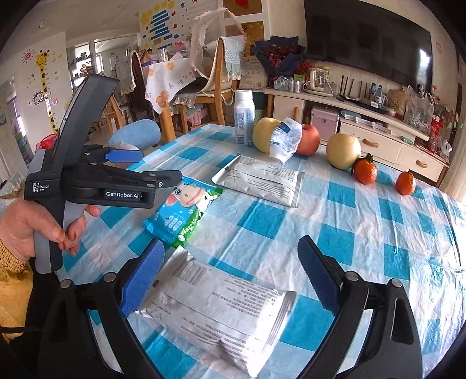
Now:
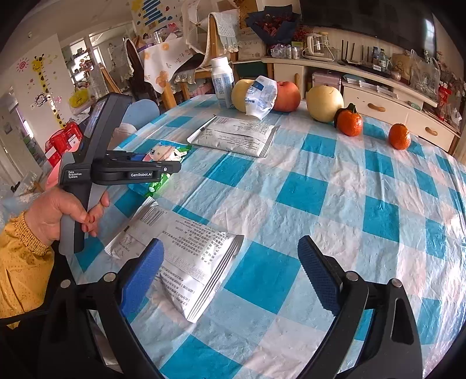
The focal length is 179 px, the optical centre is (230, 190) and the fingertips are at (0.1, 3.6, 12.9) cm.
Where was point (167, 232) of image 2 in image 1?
[219, 293]
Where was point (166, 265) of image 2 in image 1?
[226, 330]
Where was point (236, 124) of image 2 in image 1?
[263, 167]
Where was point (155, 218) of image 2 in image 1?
[198, 276]
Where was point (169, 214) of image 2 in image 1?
[214, 271]
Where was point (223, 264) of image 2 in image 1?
[279, 321]
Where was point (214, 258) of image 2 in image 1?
[271, 316]
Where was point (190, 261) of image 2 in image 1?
[251, 323]
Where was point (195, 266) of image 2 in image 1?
[256, 327]
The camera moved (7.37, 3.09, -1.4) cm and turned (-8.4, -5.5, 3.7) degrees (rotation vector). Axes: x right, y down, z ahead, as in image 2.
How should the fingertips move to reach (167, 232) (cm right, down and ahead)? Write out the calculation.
Match in image 1: (219, 293)
Lens distortion: noticeable, but triangulation still works here
With the camera's turn undone = (219, 293) rotated by (8.4, 5.5, -3.7) degrees = (242, 261)
Shift in x = 242 - 167 = 75 px
Pixels from centre = 242 - 230 = 12 px
Depth = (focal length * move right - pixels from centre * move ahead) / shift = (179 * 7.37 - 12 * (-1.4)) / 75 = (1319.23 - (-16.8)) / 75 = 1336.03 / 75 = 17.8 cm
Right of the camera ≈ -6.7 cm
Down from the camera ≈ 4.5 cm
From the fingertips = (right, down, depth) - fingertips = (-6.7, 4.5, 17.8) - (0.1, 3.6, 12.9) = (-6.8, 0.9, 4.9) cm
Between the fingers? no
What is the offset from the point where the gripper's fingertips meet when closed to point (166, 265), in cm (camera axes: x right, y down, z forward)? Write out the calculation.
Match in image 1: (226, 330)
Lens distortion: too large to triangulate
Depth by eye ≈ 14.6 cm
Right of the camera ≈ -5.9 cm
Down from the camera ≈ 6.9 cm
From the fingertips = (right, down, depth) - fingertips = (-5.9, 6.9, 14.6) - (0.1, 3.6, 12.9) = (-6.0, 3.3, 1.7) cm
Between the fingers? no
